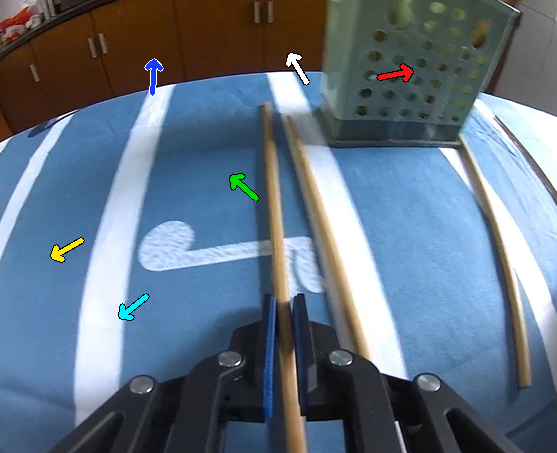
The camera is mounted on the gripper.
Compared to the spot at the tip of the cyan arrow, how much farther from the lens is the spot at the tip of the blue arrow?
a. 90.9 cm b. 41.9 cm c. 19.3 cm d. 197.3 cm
a
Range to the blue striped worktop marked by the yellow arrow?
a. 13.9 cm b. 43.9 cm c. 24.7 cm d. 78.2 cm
a
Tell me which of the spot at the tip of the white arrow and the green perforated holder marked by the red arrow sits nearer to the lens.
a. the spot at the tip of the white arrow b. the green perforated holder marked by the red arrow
b
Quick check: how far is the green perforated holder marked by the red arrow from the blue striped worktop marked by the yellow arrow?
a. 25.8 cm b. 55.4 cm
a
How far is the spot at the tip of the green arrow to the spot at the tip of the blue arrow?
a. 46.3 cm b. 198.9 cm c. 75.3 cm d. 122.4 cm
d
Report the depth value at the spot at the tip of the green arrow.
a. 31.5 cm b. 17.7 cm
b
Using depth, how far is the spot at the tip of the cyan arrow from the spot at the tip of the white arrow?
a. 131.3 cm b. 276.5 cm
a
